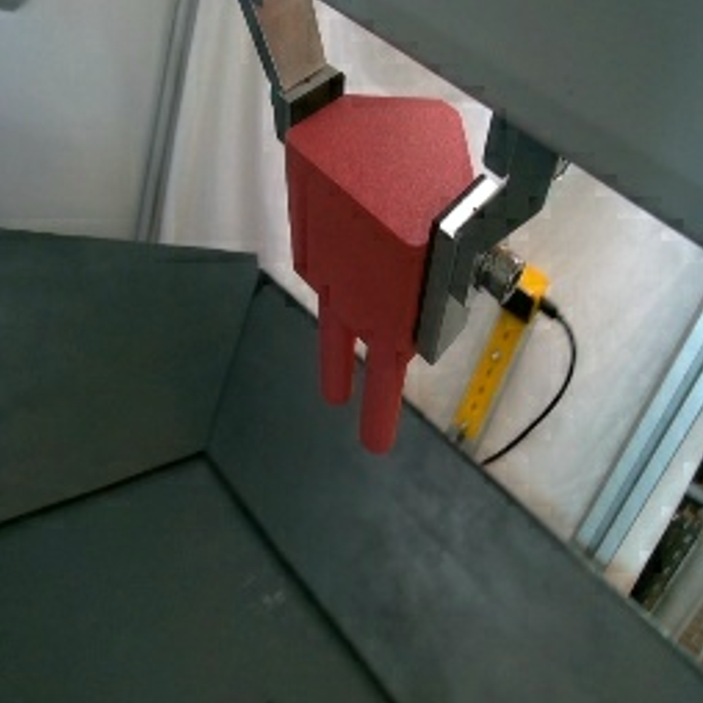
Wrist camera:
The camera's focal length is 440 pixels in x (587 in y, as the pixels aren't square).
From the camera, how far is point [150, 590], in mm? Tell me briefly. Looking through the camera, point [150, 590] is about 401mm away.
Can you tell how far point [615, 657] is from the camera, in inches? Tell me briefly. The camera is separated from point [615, 657] by 16.1in.
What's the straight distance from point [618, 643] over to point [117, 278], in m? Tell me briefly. Measured in 3D, the distance from point [618, 643] to point [117, 278] is 0.596m.
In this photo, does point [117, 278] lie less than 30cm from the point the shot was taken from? Nope
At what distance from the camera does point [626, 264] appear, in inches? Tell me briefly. Point [626, 264] has a depth from the camera of 19.7in.
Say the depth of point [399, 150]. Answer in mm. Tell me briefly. Point [399, 150] is at a depth of 130mm.
